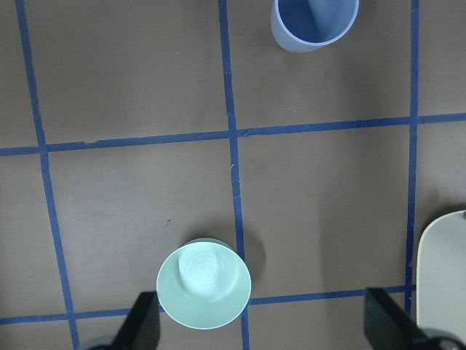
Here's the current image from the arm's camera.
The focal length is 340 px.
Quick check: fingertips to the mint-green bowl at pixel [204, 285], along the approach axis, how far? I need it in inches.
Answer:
~11.8 in
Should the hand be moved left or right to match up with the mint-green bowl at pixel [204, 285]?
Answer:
Left
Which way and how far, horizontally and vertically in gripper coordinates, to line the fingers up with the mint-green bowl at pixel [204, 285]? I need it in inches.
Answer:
2.1 in left / 5.1 in down
